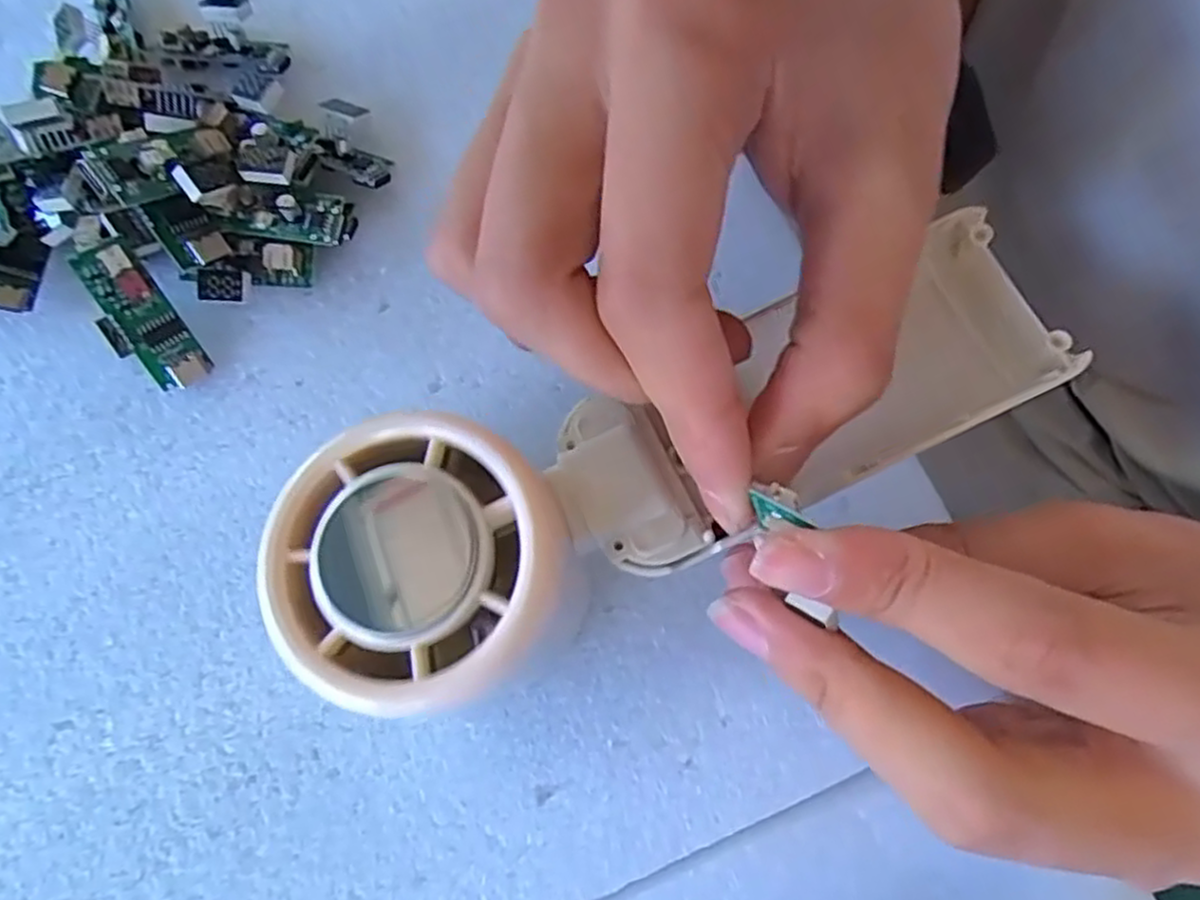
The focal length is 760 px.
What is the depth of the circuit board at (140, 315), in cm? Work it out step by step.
Endpoints: (86, 249), (186, 386)
Physical span ≈ 4.4 cm
Span in pixels = √((186 − 86)² + (386 − 249)²) = 170 px
Depth = focal length × physical span / span in pixels = 760 × 4.4 / 170 = 19.7 cm
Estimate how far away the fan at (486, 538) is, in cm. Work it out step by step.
Endpoints: (273, 639), (994, 253)
Physical span ≈ 16.4 cm
Span in pixels = √((994 − 273)² + (639 − 253)²) = 818 px
Depth = focal length × physical span / span in pixels = 760 × 16.4 / 818 = 15.2 cm
